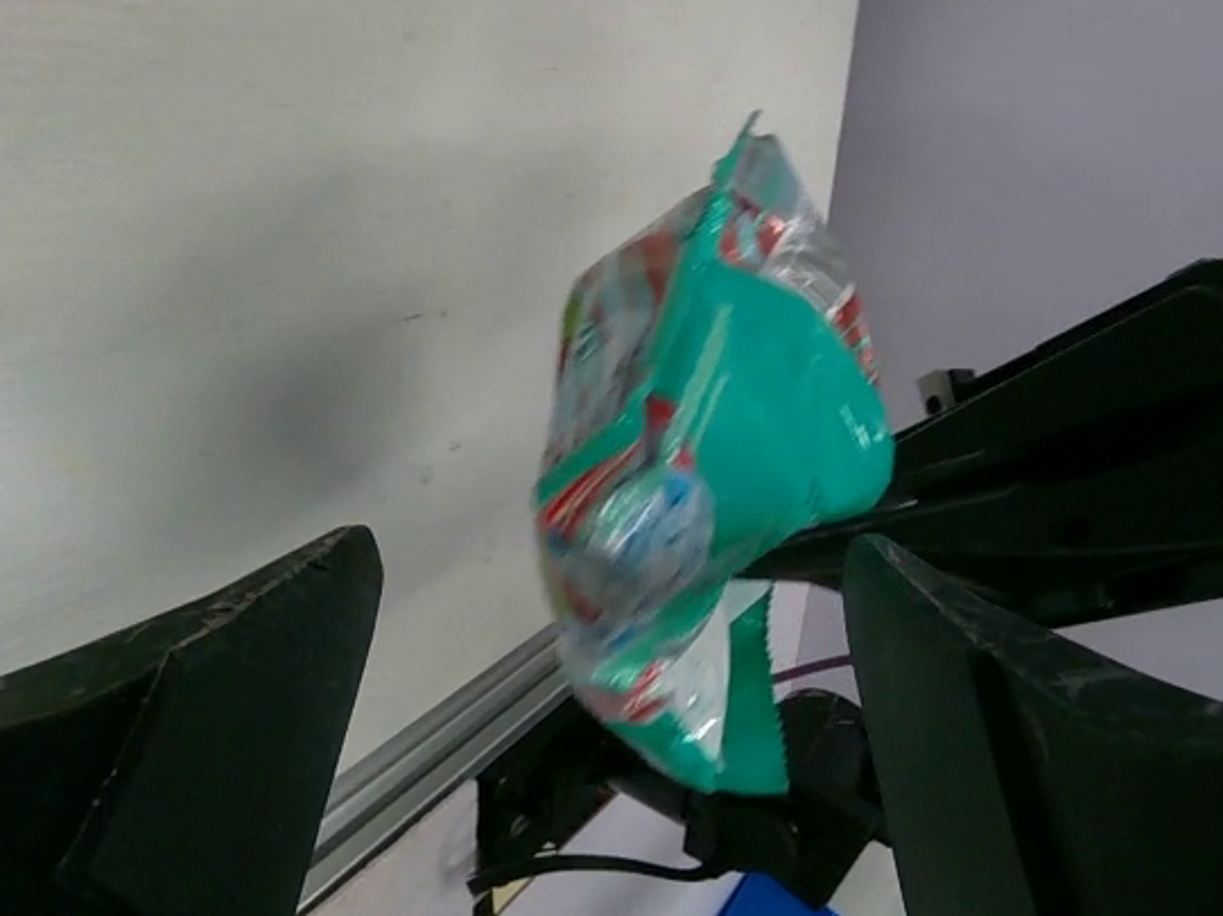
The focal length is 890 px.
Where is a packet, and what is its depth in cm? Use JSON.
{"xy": [717, 424], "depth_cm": 16.2}
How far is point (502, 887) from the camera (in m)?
0.41
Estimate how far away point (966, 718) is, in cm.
9.2
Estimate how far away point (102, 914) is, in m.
0.07
